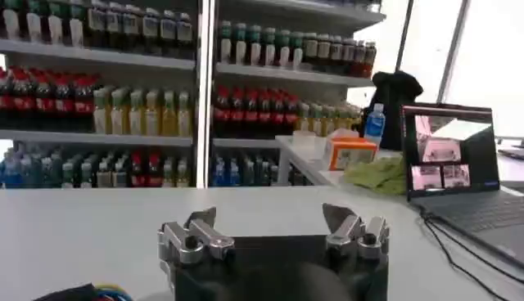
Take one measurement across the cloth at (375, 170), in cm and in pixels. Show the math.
True size ~ 8.2 cm
Endpoints: (375, 160), (375, 190)
Size in the image = 190 - 160 = 30 px
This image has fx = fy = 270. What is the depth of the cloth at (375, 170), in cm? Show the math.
Distance from the camera = focal length * true size / size in the image = 270 * 8.2 / 30 = 73.8 cm
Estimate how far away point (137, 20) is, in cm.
117.3
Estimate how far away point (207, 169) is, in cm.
127.6
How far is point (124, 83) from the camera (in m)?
1.500
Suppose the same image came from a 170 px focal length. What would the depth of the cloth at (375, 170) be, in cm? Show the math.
Distance from the camera = focal length * true size / size in the image = 170 * 8.2 / 30 = 46.5 cm
